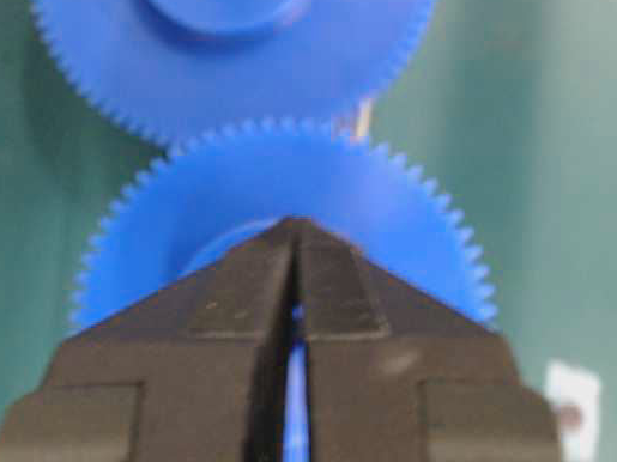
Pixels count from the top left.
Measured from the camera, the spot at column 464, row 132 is 8.7 in away.
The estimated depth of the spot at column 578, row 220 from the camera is 8.6 in.
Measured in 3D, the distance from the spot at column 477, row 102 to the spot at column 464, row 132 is 0.4 in.
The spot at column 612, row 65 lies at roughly 8.8 in from the camera.
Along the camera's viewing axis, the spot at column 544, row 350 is 8.5 in out.
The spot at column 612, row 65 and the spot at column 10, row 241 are 7.4 in apart.
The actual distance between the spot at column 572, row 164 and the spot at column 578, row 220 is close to 0.7 in.
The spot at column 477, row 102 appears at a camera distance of 8.8 in.
